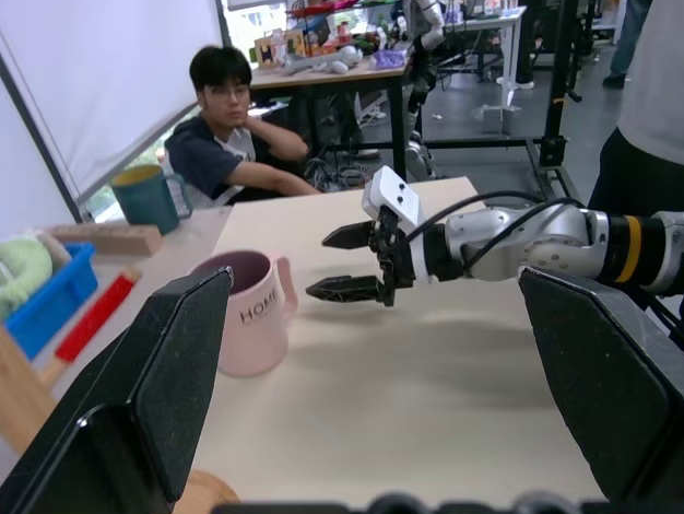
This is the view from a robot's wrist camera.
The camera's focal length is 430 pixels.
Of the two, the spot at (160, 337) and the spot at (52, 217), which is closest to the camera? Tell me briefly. The spot at (160, 337) is closer to the camera.
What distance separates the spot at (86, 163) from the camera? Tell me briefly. The spot at (86, 163) sits about 0.993 meters away.
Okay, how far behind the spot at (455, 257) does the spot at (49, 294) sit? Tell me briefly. It's 0.182 meters farther away.
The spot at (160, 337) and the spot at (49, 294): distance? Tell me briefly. Close to 0.631 meters.
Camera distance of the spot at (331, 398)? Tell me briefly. About 0.375 meters.
